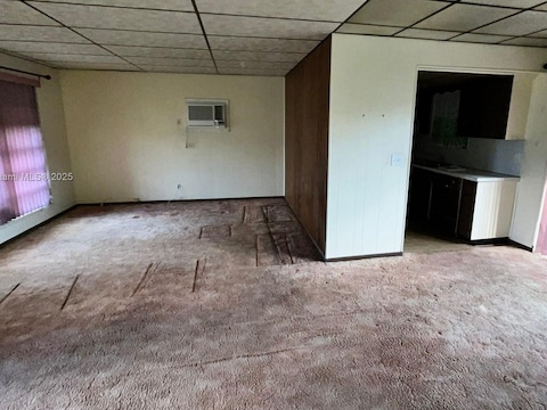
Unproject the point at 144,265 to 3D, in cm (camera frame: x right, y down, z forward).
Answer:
(-134, 62, 338)

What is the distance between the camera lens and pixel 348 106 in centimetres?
296

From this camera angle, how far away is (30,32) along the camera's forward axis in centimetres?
295

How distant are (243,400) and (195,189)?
452cm

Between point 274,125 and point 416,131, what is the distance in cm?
274

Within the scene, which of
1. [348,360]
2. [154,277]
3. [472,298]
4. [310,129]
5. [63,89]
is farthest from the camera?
[63,89]

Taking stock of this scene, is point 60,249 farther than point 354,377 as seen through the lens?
Yes

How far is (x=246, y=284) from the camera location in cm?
298

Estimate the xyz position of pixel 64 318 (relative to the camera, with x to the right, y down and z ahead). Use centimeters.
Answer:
(-159, 85, 255)

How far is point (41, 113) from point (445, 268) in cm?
574

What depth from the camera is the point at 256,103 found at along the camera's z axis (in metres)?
5.56

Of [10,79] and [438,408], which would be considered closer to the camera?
[438,408]

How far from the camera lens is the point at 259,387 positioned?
6.16ft

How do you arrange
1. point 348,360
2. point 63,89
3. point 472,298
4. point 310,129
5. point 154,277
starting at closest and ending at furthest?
point 348,360
point 472,298
point 154,277
point 310,129
point 63,89

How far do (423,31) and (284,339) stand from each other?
2895 millimetres

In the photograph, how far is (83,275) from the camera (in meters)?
3.22

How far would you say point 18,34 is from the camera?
3.03 meters

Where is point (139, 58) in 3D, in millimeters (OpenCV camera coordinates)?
(-1807, -2004, 4128)

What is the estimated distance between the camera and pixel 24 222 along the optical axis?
432cm

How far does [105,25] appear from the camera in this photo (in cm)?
270

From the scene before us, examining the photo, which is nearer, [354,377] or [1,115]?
[354,377]

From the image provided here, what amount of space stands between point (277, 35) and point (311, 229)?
2.27 meters

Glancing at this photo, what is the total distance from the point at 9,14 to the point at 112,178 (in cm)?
349
